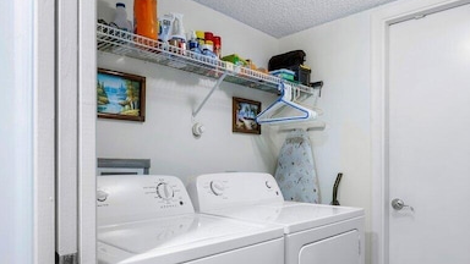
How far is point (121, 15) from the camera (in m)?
1.660
